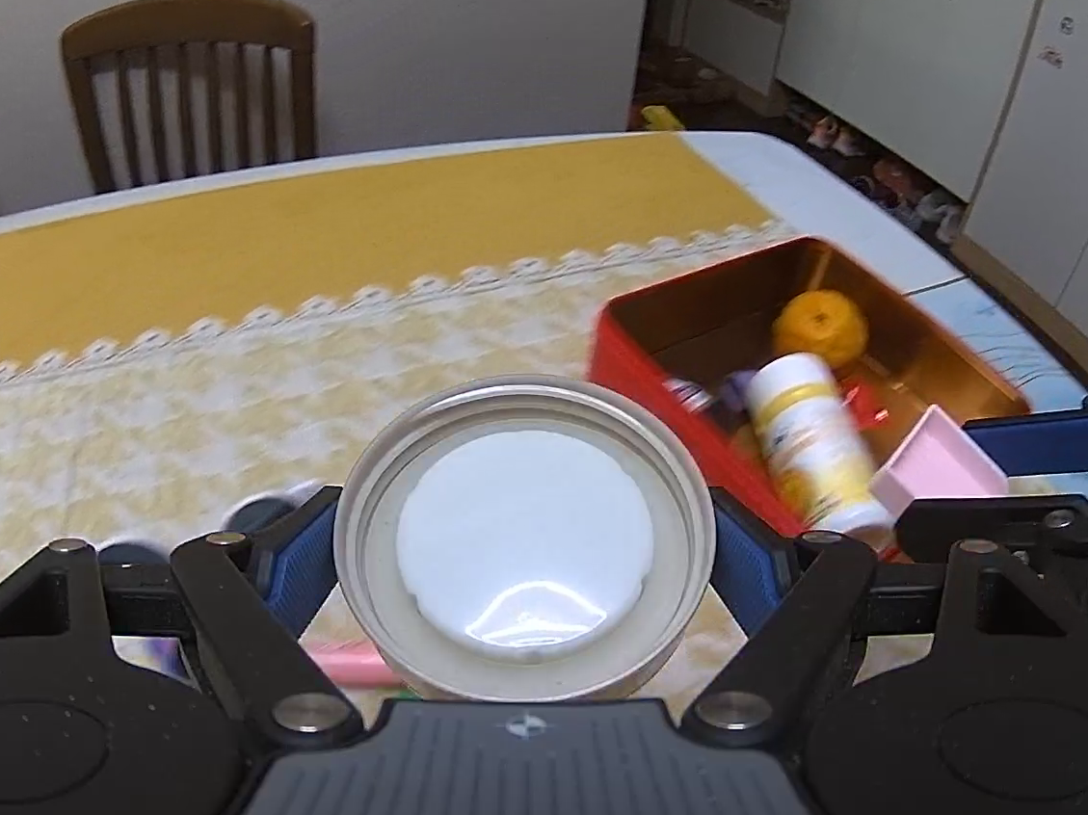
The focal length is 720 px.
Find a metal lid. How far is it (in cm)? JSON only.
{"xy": [522, 535], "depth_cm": 13.9}
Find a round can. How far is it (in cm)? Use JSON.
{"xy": [629, 652], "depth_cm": 12.1}
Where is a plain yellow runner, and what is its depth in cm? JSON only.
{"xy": [164, 265], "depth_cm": 45.7}
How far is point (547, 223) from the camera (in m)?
0.530
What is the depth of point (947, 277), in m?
0.535
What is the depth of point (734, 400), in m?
0.386
